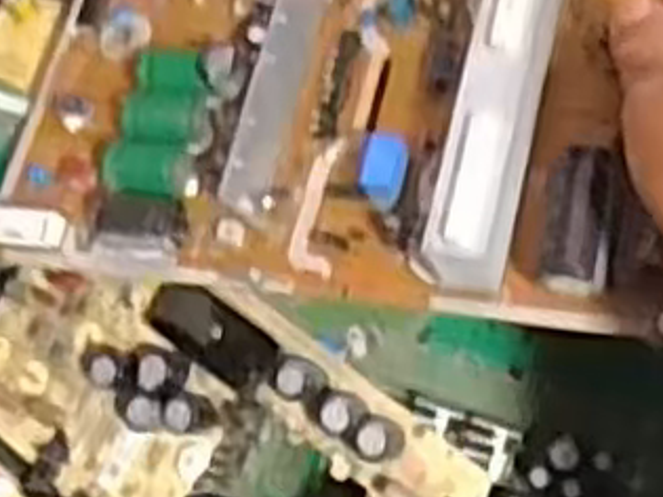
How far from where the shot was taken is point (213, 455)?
487mm

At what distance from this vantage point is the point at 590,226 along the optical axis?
0.407 m

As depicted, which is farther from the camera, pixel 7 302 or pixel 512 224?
pixel 7 302

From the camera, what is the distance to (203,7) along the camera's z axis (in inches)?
19.99

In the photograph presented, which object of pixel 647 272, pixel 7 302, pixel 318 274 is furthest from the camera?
pixel 7 302

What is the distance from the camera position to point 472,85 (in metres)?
0.425

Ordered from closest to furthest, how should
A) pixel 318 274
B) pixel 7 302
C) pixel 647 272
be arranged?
pixel 647 272 < pixel 318 274 < pixel 7 302

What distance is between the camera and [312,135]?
468 mm

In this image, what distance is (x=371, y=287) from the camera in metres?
0.440

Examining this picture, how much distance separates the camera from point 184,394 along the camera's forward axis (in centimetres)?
46.8

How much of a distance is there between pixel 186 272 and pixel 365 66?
0.301ft

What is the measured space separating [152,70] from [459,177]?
0.407 ft

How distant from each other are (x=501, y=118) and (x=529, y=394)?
0.371 ft

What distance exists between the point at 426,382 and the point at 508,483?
0.045m

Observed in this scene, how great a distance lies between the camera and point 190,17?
50.7 cm

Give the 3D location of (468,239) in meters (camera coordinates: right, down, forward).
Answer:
(0.040, -0.003, 0.405)

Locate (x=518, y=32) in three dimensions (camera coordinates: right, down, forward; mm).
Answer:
(58, -67, 432)

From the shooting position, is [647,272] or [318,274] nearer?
[647,272]

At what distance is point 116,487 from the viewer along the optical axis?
48.3cm

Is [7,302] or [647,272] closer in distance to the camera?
[647,272]

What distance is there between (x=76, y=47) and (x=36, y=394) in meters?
0.125

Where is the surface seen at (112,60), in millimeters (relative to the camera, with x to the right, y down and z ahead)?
(-78, -68, 509)

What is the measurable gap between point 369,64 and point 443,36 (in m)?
0.027
